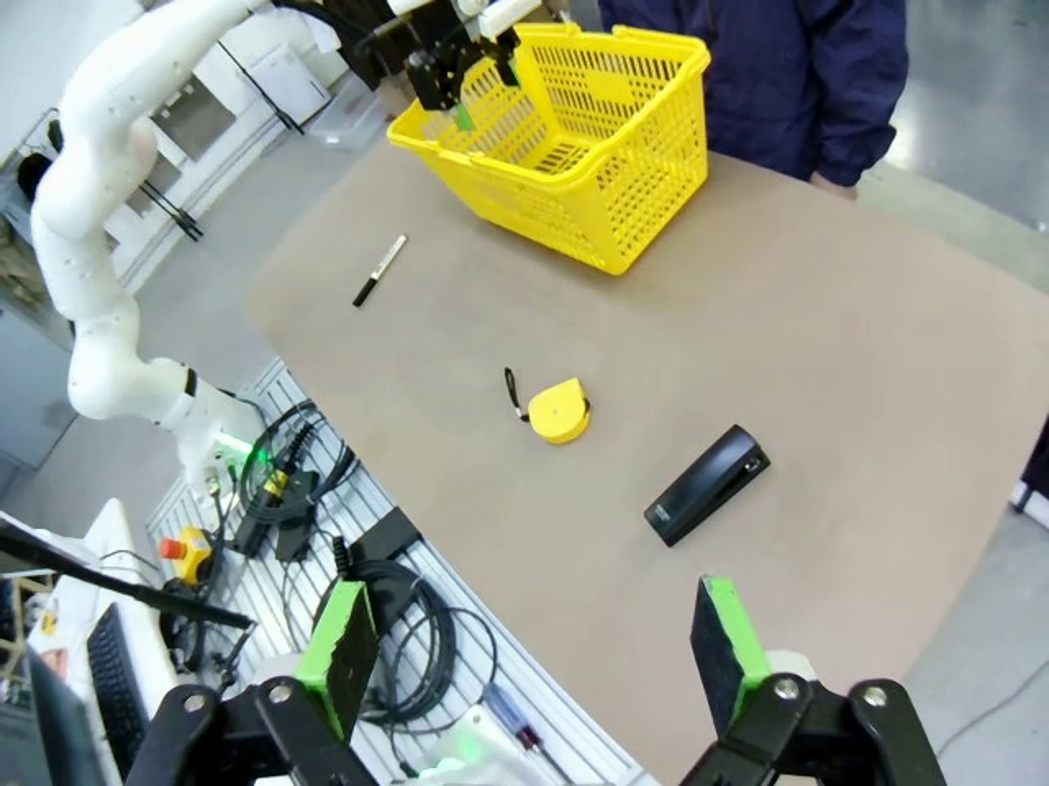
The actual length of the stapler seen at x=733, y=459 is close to 11cm.
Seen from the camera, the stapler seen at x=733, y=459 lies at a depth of 47cm.
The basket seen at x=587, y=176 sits 51cm from the camera.
